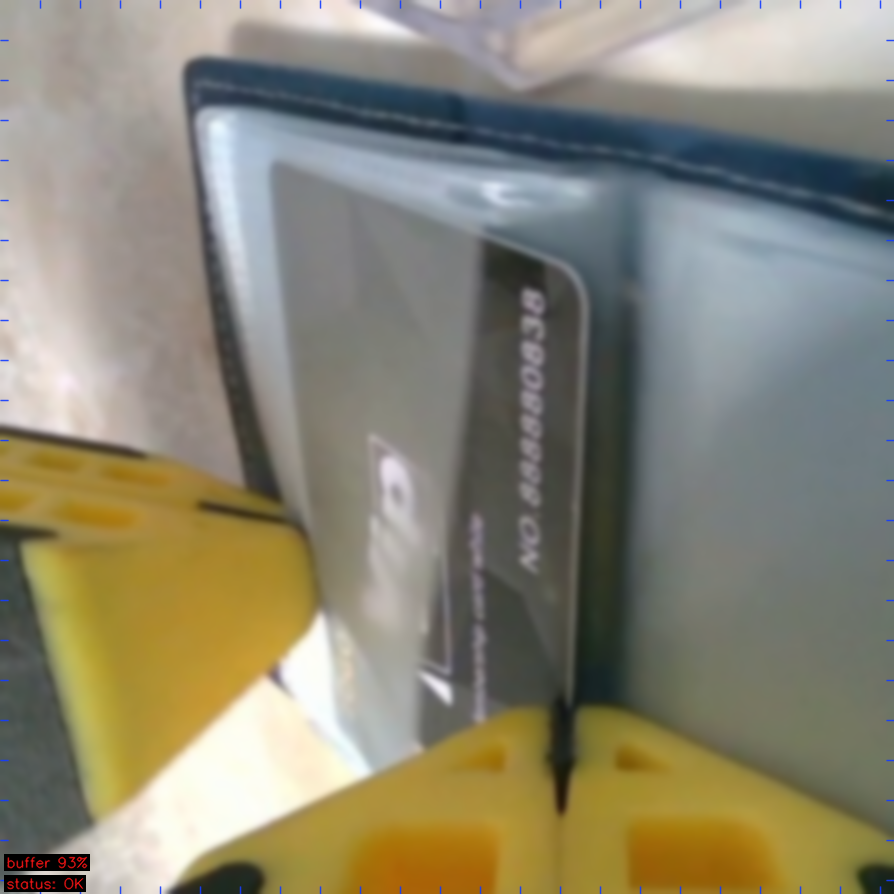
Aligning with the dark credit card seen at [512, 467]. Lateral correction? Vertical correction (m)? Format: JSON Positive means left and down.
{"left_m": 0.005, "down_m": -0.028}
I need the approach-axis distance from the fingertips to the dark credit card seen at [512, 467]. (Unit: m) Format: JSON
{"answer_m": 0.010}
